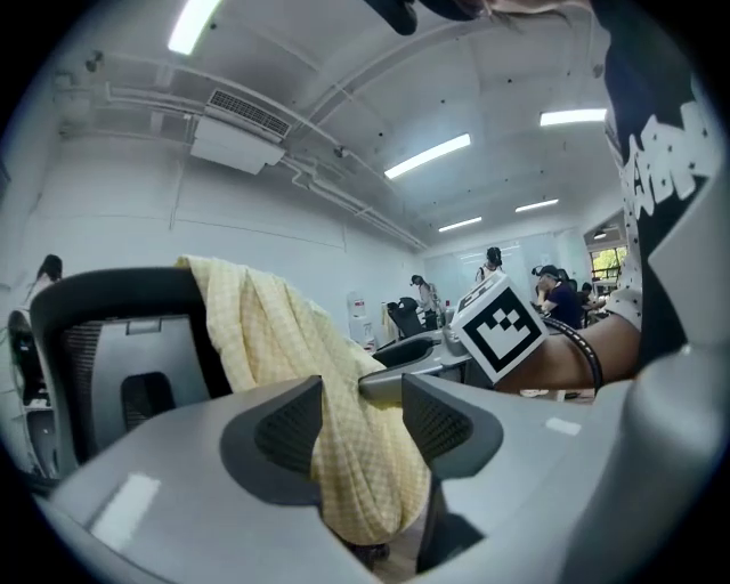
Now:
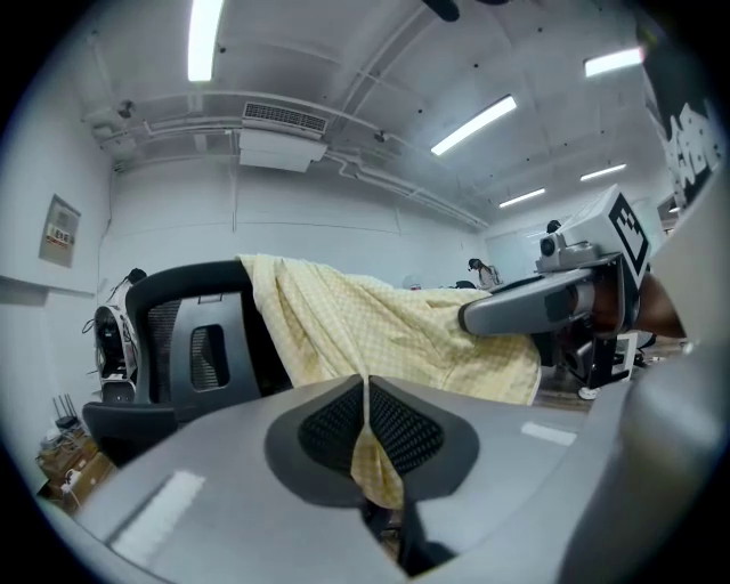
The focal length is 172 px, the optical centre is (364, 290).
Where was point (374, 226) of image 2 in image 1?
[321, 239]
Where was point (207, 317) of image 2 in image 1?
[141, 359]
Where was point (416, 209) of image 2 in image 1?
[363, 227]
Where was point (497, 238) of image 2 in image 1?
[435, 259]
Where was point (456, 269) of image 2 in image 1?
[397, 287]
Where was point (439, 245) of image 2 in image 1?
[382, 263]
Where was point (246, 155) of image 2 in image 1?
[200, 146]
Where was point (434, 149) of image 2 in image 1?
[387, 173]
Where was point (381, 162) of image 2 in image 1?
[335, 177]
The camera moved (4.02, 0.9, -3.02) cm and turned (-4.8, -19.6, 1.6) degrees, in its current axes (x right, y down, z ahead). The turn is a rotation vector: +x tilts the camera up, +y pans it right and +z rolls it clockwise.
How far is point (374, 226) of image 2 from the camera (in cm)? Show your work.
Match in image 1: (321, 239)
Lens distortion: small
Corrected for the turn = (321, 239) rotated by (4.8, 19.6, -1.6) degrees = (379, 225)
Shift in x = 379 − 374 = 5 px, too small to triangulate
Depth ≈ 279.2 cm
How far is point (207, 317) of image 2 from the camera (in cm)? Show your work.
Match in image 1: (141, 359)
Lens distortion: too large to triangulate
Depth ≈ 10.7 cm
